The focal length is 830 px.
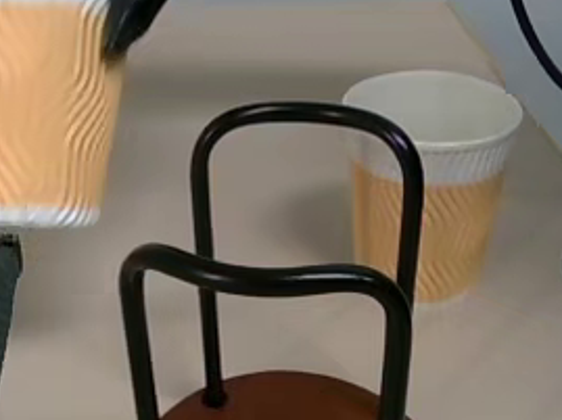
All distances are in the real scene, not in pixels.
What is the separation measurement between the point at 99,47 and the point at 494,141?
15.3 centimetres

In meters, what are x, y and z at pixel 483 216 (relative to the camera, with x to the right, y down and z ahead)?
(0.083, 0.003, 0.349)

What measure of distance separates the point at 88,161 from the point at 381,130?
11.0cm

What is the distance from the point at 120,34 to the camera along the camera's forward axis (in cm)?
28.2

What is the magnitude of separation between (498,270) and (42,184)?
0.214 metres

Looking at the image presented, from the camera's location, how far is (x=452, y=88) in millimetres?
375

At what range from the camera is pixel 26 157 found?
11.02 inches

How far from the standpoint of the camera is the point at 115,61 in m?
0.293

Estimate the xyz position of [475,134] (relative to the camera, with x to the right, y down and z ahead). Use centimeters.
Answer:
(8.4, -3.3, 36.9)

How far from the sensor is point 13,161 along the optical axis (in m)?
0.279

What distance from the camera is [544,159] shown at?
472mm

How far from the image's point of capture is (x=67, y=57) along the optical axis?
0.910 feet

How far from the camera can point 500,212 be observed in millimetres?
429

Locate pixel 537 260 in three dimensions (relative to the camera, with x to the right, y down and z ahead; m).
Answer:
(0.119, 0.023, 0.395)

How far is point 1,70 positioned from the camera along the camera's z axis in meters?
0.272
